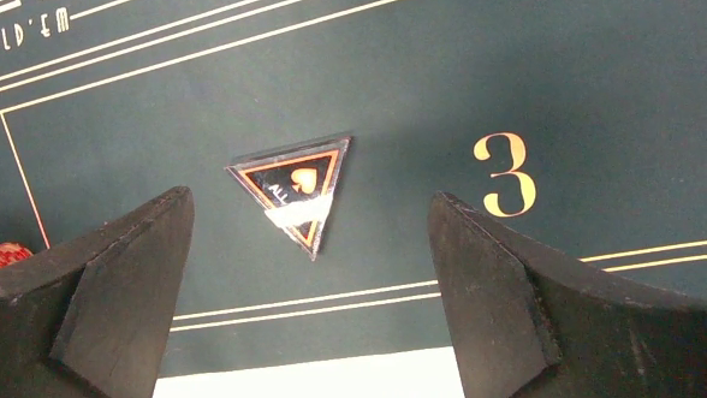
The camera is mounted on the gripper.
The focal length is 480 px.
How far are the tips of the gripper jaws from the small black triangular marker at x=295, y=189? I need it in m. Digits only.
0.109
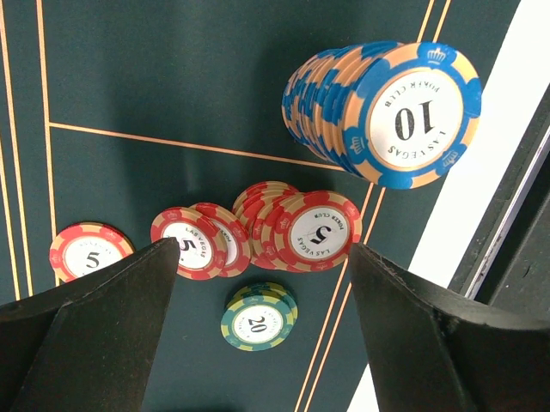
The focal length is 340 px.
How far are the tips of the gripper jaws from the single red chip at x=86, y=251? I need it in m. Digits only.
0.088
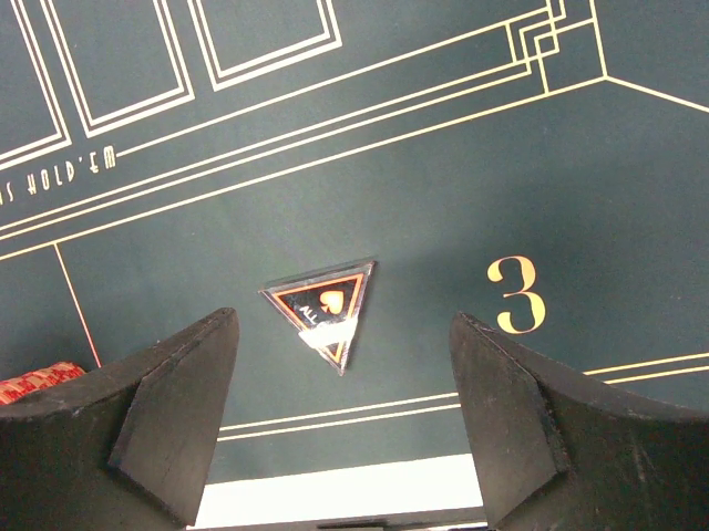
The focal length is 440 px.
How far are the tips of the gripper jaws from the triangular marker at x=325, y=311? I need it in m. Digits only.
0.109
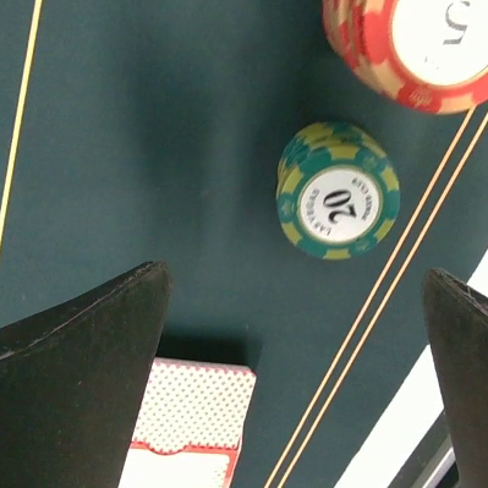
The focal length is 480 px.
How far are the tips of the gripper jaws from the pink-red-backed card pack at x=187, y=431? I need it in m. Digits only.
0.110
